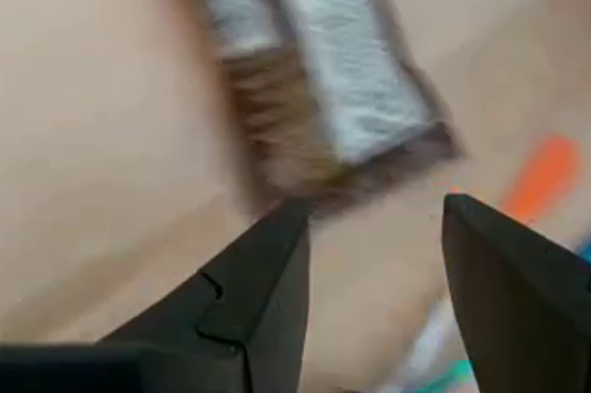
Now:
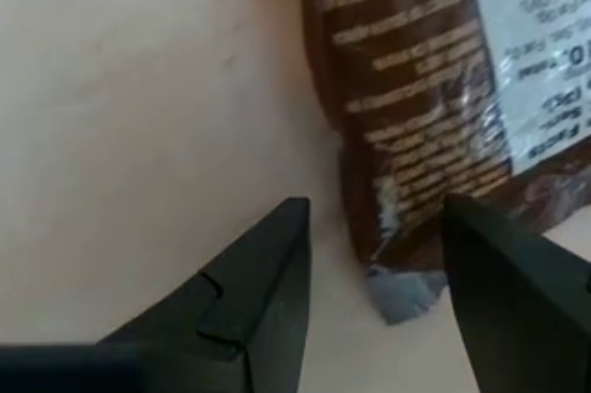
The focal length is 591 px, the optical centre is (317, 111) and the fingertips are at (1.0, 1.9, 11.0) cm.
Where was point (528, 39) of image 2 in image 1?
[348, 88]
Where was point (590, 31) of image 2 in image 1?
[385, 86]
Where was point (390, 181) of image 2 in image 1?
[272, 158]
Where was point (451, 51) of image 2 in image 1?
[301, 94]
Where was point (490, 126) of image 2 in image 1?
[329, 137]
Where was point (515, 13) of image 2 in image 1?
[338, 75]
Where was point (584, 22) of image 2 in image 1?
[381, 81]
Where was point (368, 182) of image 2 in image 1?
[261, 160]
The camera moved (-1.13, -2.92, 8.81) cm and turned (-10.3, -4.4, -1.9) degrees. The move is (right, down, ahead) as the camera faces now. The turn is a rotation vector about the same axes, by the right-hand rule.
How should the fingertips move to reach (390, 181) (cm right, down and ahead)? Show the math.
Same point in image 1: (272, 158)
Lens distortion: small
With the camera's turn undone = (272, 158) rotated by (10.3, 4.4, 1.9) degrees = (318, 51)
Parallax in y = 51 - 181 = -130 px
Pixels from centre = 51 - 111 = -60 px
Depth = (focal length * move down - pixels from centre * move ahead) / parallax = (591 * (-2.92) - (-60) * 8.81) / (-130) = (-1725.72 - (-528.6)) / (-130) = -1197.12 / (-130) = 9.2 cm
Right of the camera = (x - centre x) * depth / focal length = (390 - 317) * 9.2 / 591 = 1.1 cm
Down from the camera = (y - centre y) * depth / focal length = (181 - 111) * 9.2 / 591 = 1.1 cm
From the fingertips = (right, down, depth) - fingertips = (1.1, 1.1, 9.2) - (1.0, 1.9, 11.0) = (0.1, -0.8, -1.8) cm
Is that point where the fingertips would close? maybe
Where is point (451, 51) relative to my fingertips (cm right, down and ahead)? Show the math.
Same point in image 1: (301, 94)
Lens distortion: small
With the camera's turn undone = (301, 94) rotated by (10.3, 4.4, 1.9) degrees = (349, -14)
Parallax in x = 349 - 451 = -102 px
Pixels from centre = 349 - 317 = 32 px
Depth = (focal length * move right - pixels from centre * move ahead) / parallax = (591 * (-1.13) - 32 * 8.81) / (-102) = (-667.83 - 281.92) / (-102) = -949.75 / (-102) = 9.3 cm
Right of the camera = (x - centre x) * depth / focal length = (451 - 317) * 9.3 / 591 = 2.1 cm
Down from the camera = (y - centre y) * depth / focal length = (51 - 111) * 9.3 / 591 = -0.9 cm
From the fingertips = (right, down, depth) - fingertips = (2.1, -0.9, 9.3) - (1.0, 1.9, 11.0) = (1.1, -2.8, -1.7) cm
Is that point where the fingertips would close? no
